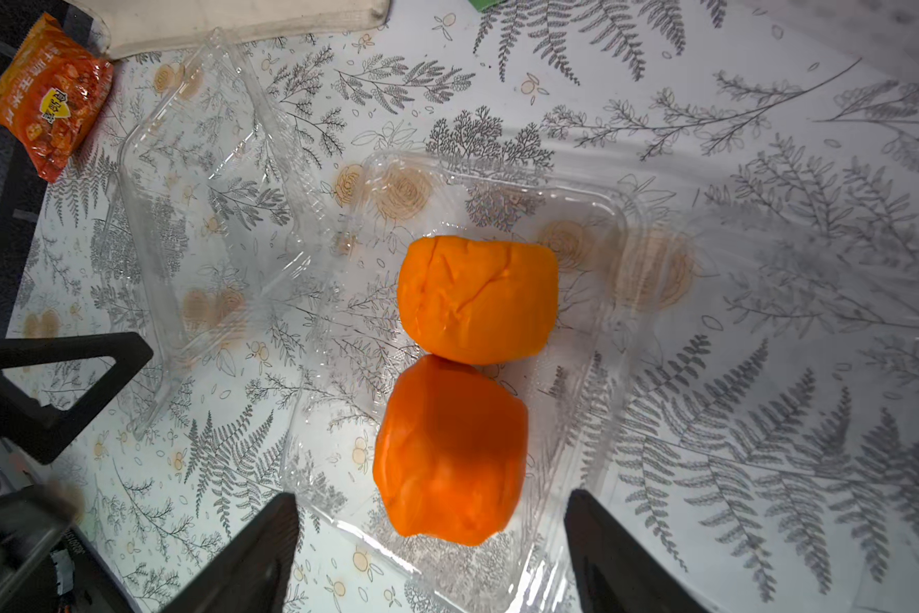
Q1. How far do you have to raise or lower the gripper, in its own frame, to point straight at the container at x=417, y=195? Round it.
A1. up 2 in

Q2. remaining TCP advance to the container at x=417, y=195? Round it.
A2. about 7 in

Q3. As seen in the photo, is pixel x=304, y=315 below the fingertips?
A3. no

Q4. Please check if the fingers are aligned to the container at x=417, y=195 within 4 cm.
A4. no

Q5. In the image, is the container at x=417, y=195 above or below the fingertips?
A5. above

